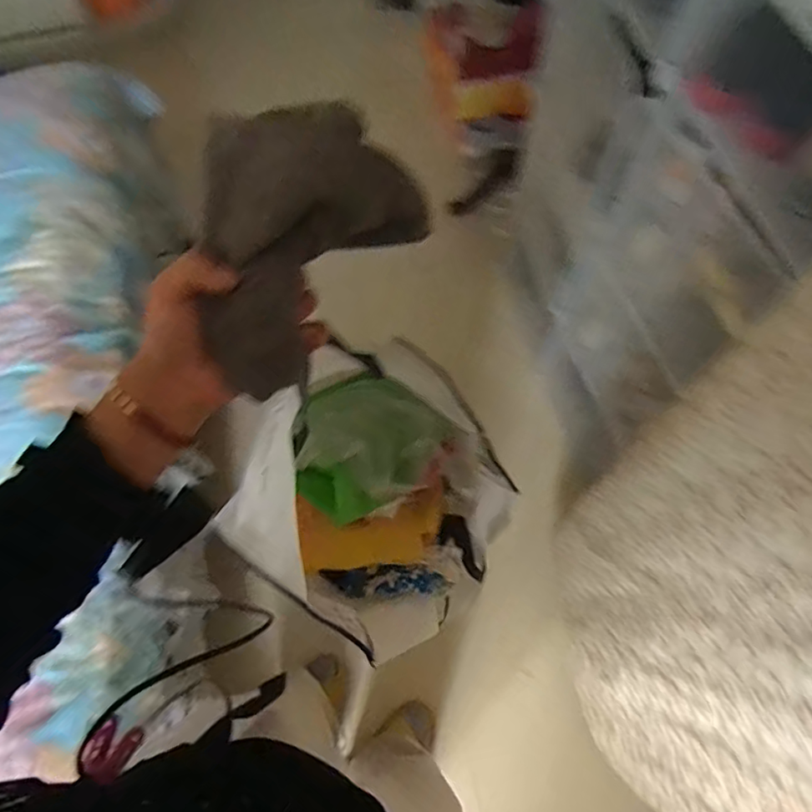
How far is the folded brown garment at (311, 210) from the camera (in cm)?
33.5
